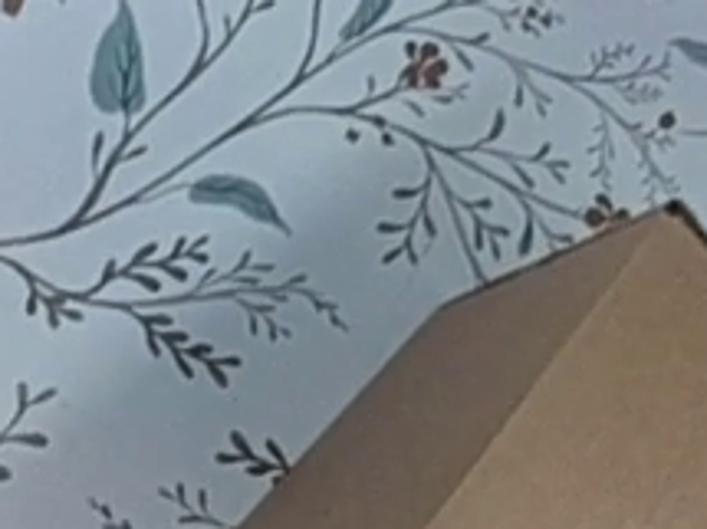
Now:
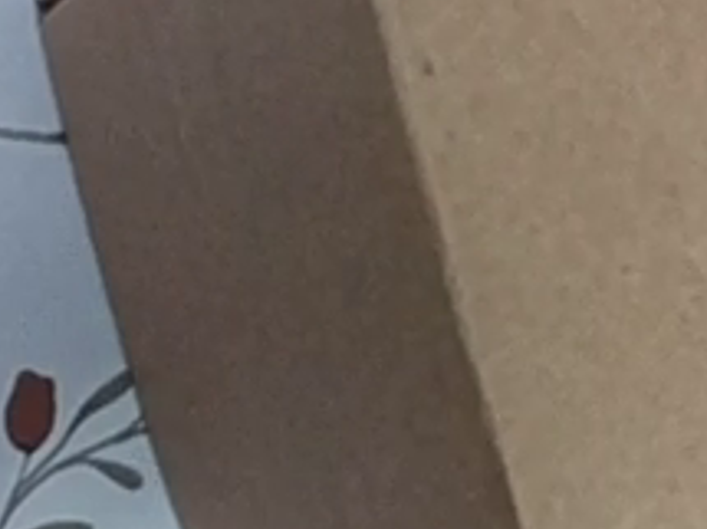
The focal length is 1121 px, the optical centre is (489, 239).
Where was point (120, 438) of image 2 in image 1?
out of view
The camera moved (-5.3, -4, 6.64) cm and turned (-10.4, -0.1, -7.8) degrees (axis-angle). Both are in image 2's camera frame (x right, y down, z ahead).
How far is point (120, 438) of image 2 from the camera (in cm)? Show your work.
Match in image 1: out of view, so can't triangulate
Depth by eye: about 15.4 cm
